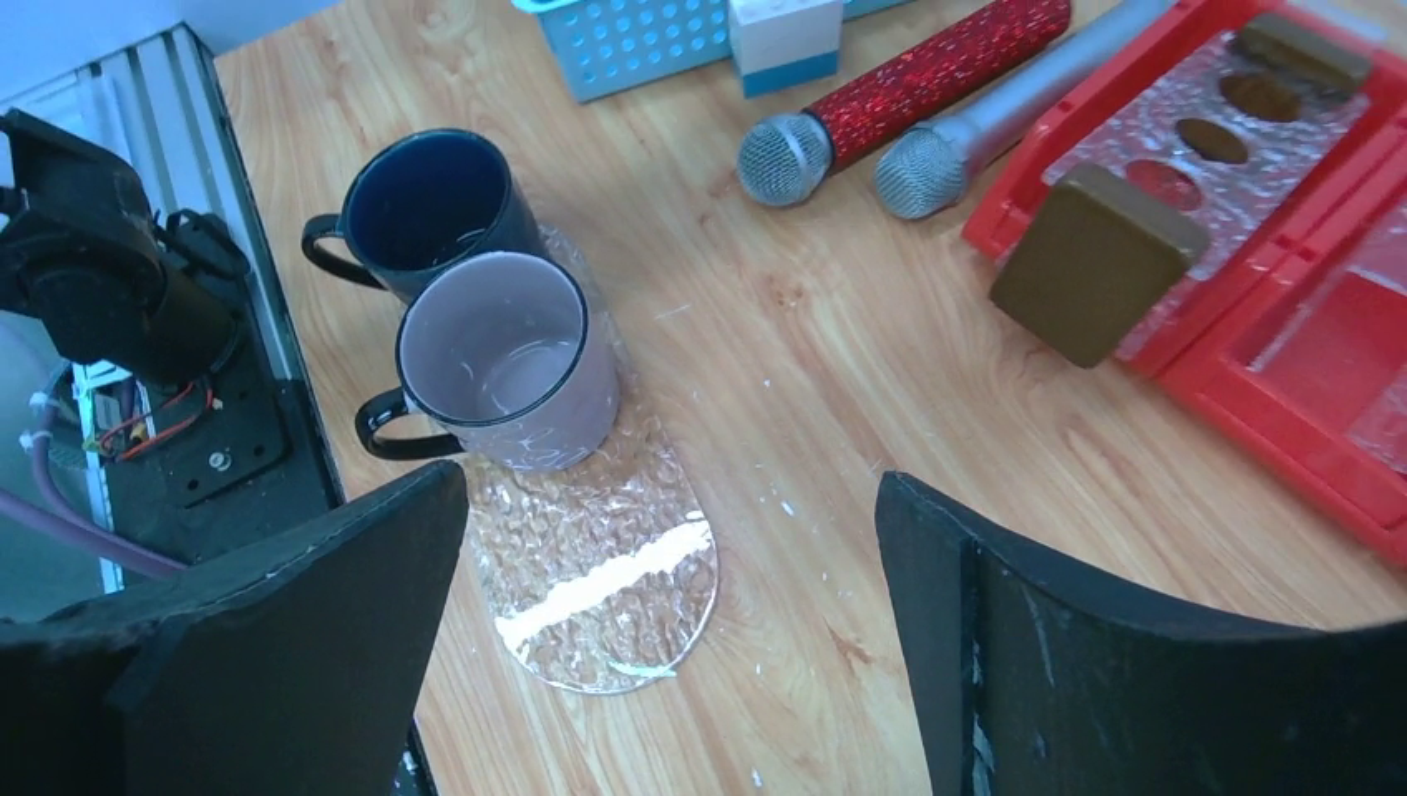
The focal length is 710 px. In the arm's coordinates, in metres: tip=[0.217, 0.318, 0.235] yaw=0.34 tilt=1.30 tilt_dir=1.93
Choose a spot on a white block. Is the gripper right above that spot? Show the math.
White block: at (783, 32)
Spot straight below the gripper: (731, 614)
Error right in the picture ≈ 0.044 m
Error up in the picture ≈ 0.330 m
Picture right, in the arm's axes = (cos(yaw), sin(yaw)) = (cos(0.34), sin(0.34)) = (0.943, 0.333)
Picture up, in the arm's axes = (-sin(yaw), cos(yaw)) = (-0.333, 0.943)
Move = error right * picture right + error up * picture up = 0.044 * (0.943, 0.333) + 0.330 * (-0.333, 0.943) = (-0.068, 0.326) m
New position = tip + move = (0.217, 0.318) + (-0.068, 0.326) = (0.149, 0.644) m
Distance to move = sqrt((-0.068)^2 + 0.326^2) = 0.333 m
Lined up (within 0.02 m)? 0.333 >= 0.02, so no
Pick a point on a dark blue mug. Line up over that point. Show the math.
Dark blue mug: at (437, 211)
Spot straight below the gripper: (731, 614)
Error right in the picture ≈ -0.159 m
Error up in the picture ≈ 0.217 m
Picture right, in the arm's axes = (cos(yaw), sin(yaw)) = (cos(0.34), sin(0.34)) = (0.943, 0.333)
Picture up, in the arm's axes = (-sin(yaw), cos(yaw)) = (-0.333, 0.943)
Move = error right * picture right + error up * picture up = -0.159 * (0.943, 0.333) + 0.217 * (-0.333, 0.943) = (-0.222, 0.152) m
New position = tip + move = (0.217, 0.318) + (-0.222, 0.152) = (-0.005, 0.470) m
Distance to move = sqrt((-0.222)^2 + 0.152^2) = 0.269 m
Already lined up (within 0.02 m)? 0.269 >= 0.02, so no
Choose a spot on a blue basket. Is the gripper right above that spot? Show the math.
Blue basket: at (623, 42)
Spot straight below the gripper: (731, 614)
Error right in the picture ≈ -0.056 m
Error up in the picture ≈ 0.339 m
Picture right, in the arm's axes = (cos(yaw), sin(yaw)) = (cos(0.34), sin(0.34)) = (0.943, 0.333)
Picture up, in the arm's axes = (-sin(yaw), cos(yaw)) = (-0.333, 0.943)
Move = error right * picture right + error up * picture up = -0.056 * (0.943, 0.333) + 0.339 * (-0.333, 0.943) = (-0.166, 0.301) m
New position = tip + move = (0.217, 0.318) + (-0.166, 0.301) = (0.051, 0.619) m
Distance to move = sqrt((-0.166)^2 + 0.301^2) = 0.344 m
Lined up (within 0.02 m)? 0.344 >= 0.02, so no
